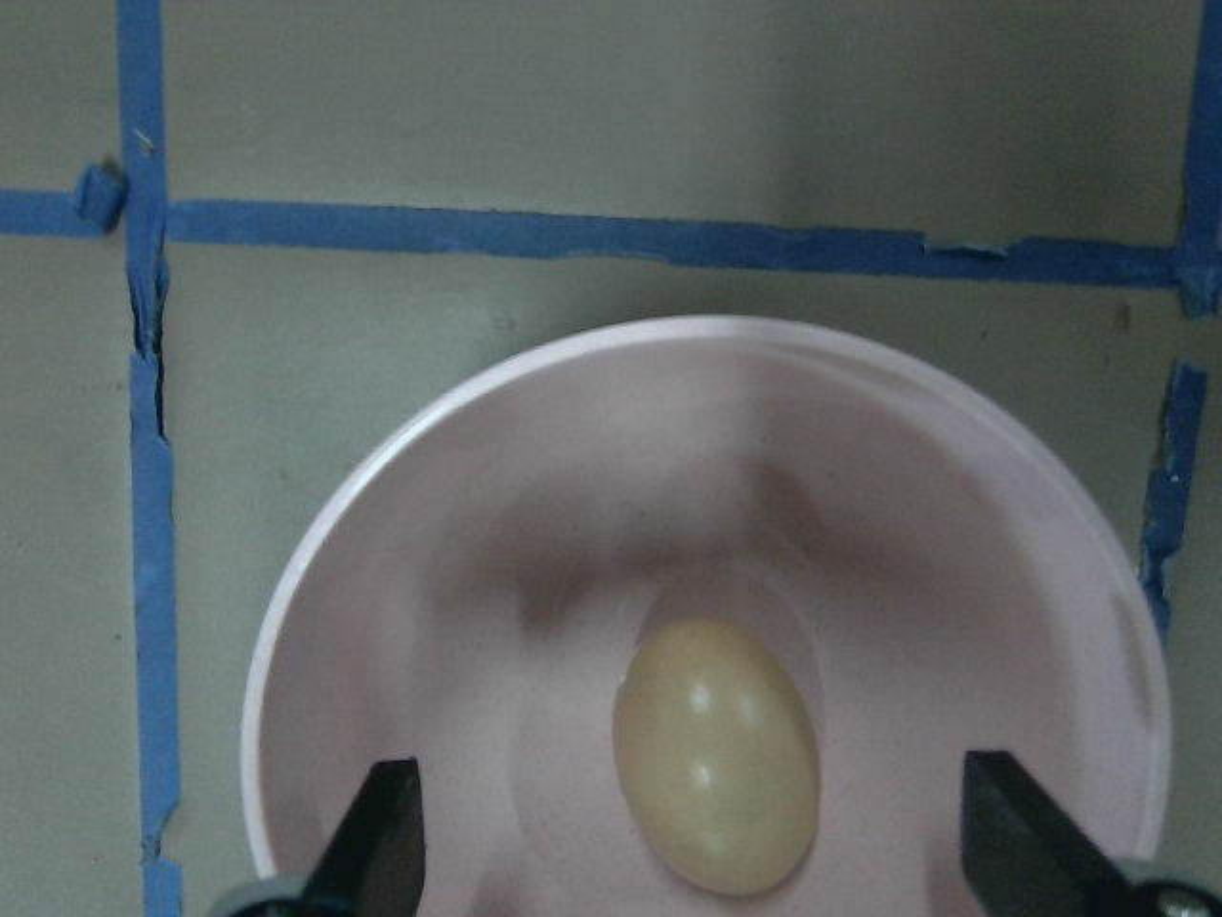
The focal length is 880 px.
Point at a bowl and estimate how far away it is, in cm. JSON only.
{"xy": [791, 482], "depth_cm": 19.3}
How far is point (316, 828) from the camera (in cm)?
15.6
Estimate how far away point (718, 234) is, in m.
0.197
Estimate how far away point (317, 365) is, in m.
0.202
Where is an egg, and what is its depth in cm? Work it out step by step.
Location: (711, 730)
Endpoints: (615, 757), (816, 757)
Size in the image = 816 - 615 = 201 px
Real size ≈ 4.2 cm
Distance = focal length · real size / size in the image = 880 · 4.2 / 201 = 18.4 cm
